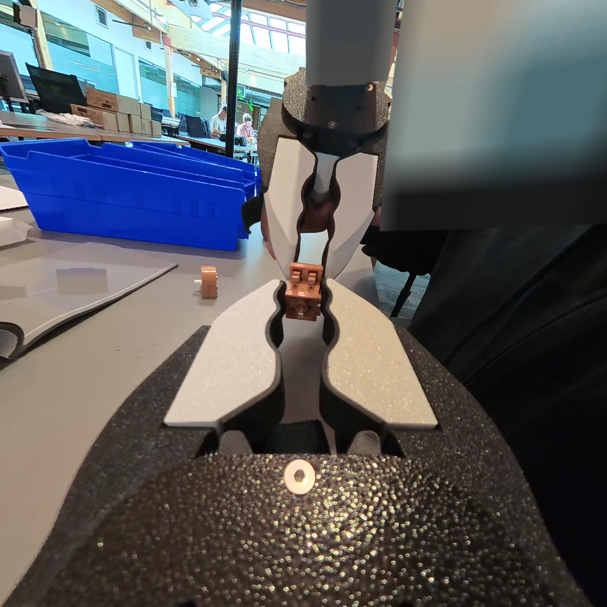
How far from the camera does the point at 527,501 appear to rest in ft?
0.162

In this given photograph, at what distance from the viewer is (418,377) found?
74 mm

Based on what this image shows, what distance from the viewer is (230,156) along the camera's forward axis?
1.475 m

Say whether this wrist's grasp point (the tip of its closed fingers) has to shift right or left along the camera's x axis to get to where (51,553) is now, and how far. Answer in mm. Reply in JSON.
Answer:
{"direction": "left", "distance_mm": 42}

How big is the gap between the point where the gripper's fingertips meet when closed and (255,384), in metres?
0.080

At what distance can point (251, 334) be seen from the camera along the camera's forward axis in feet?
0.293

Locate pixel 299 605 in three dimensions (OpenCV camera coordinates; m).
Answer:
(-0.001, 0.042, 0.036)

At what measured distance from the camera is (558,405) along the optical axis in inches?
5.66

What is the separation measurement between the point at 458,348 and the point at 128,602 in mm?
248

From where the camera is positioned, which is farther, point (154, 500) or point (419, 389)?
point (419, 389)

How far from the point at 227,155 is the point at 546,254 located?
1657 millimetres

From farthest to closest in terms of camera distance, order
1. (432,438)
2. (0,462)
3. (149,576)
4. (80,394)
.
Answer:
1. (80,394)
2. (0,462)
3. (432,438)
4. (149,576)

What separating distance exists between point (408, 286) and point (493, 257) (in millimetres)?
883

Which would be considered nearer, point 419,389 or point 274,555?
point 274,555

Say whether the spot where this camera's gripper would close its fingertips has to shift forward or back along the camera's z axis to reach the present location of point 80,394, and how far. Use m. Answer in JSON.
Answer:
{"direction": "forward", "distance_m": 0.033}

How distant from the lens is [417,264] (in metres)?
0.357

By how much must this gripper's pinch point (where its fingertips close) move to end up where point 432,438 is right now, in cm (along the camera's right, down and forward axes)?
(3.1, 4.2, -8.3)

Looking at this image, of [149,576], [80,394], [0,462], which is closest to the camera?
[149,576]

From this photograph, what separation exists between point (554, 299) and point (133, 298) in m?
0.362

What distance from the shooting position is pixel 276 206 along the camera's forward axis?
0.155m

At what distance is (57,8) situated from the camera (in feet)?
14.405

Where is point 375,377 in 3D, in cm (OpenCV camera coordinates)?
(2.1, 2.2, 7.4)

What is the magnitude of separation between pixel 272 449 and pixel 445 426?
0.452 ft

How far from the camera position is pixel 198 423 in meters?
0.062

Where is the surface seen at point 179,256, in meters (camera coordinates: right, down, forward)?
(-0.183, -0.069, 0.376)

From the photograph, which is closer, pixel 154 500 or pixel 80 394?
pixel 154 500

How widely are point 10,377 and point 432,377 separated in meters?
0.261
